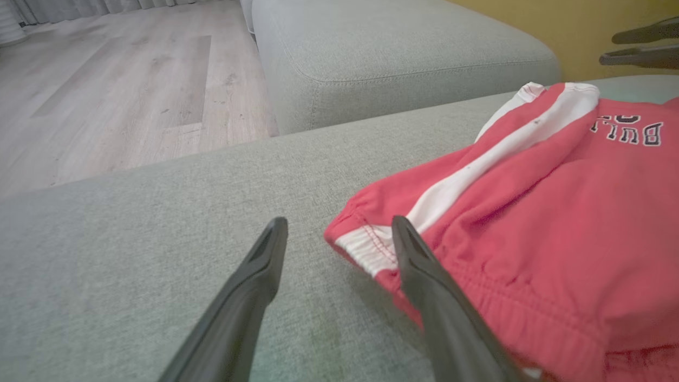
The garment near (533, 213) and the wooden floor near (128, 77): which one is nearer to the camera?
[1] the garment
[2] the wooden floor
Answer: 1
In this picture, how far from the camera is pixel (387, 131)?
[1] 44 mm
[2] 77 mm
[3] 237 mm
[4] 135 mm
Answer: 3
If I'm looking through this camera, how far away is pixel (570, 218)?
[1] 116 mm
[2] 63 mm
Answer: 1
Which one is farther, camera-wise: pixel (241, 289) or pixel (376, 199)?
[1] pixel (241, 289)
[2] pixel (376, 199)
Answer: 2
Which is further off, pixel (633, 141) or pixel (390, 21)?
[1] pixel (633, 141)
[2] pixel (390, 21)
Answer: 2
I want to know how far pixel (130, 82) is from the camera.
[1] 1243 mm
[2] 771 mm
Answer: 1
